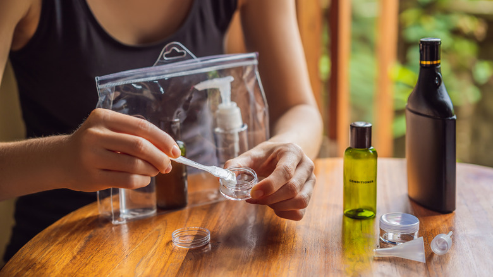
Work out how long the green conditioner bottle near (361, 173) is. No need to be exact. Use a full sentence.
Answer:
The span of the green conditioner bottle near (361, 173) along its longest direction is 0.10 meters.
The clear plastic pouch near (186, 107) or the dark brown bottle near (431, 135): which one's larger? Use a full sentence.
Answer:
Physically, out of the dark brown bottle near (431, 135) and the clear plastic pouch near (186, 107), the larger is the clear plastic pouch.
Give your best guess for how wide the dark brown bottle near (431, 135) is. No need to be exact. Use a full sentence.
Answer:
The estimated width of the dark brown bottle near (431, 135) is 0.05 meters.
